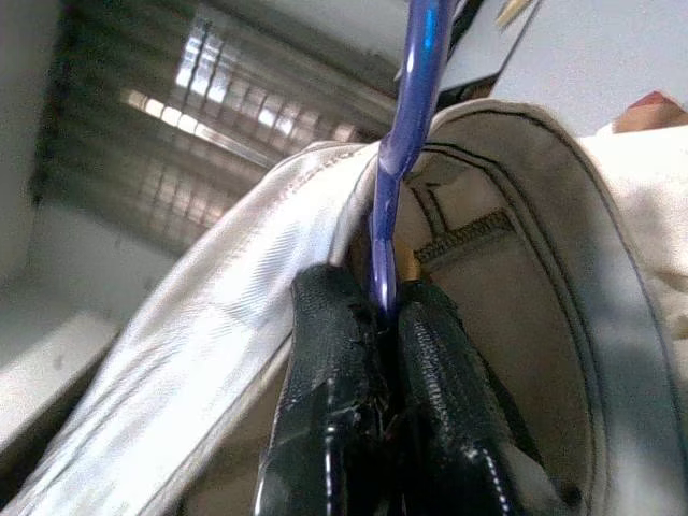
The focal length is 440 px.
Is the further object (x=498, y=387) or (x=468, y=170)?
(x=468, y=170)

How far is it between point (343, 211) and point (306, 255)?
0.044 ft

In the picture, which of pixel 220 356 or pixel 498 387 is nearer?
pixel 498 387

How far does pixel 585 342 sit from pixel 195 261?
0.12 m

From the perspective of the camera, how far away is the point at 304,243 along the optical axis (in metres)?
0.10

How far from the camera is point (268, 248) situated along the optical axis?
11.1cm

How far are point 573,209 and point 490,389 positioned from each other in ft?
0.26

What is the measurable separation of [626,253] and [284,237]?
9.2 centimetres

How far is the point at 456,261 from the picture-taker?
13.6 cm

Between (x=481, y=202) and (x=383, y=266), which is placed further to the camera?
(x=481, y=202)

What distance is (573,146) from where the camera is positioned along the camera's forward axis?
114 millimetres

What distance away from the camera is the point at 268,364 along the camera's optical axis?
0.10m

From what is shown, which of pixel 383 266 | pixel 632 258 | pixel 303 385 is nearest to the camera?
pixel 303 385

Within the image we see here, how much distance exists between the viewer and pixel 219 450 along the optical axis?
103 mm

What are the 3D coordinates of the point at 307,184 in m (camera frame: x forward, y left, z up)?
(0.124, 0.011, 0.020)

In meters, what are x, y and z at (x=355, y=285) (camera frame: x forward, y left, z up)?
(0.083, -0.002, -0.006)

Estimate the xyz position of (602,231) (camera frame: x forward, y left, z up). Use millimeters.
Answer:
(120, -70, 6)

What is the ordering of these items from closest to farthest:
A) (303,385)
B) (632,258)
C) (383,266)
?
(303,385), (383,266), (632,258)

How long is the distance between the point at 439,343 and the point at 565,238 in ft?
0.26

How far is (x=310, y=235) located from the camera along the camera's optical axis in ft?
0.34

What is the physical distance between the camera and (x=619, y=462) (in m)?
0.12

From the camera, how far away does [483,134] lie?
0.11 m

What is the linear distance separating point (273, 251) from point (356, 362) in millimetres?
53
